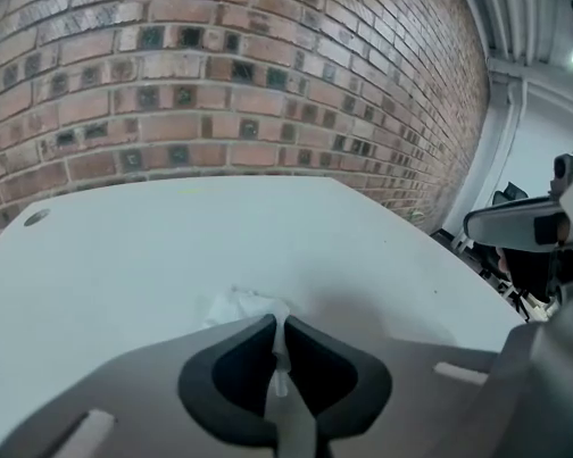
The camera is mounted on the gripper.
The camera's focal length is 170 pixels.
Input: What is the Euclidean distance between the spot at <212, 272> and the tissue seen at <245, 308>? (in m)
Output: 0.046m
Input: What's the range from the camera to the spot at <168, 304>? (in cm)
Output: 10.9cm
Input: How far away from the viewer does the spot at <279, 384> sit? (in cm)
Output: 9.6cm
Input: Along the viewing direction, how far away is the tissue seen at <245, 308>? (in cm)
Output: 12.7cm
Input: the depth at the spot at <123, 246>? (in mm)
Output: 141mm
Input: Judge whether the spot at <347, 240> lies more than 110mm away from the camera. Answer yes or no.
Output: yes
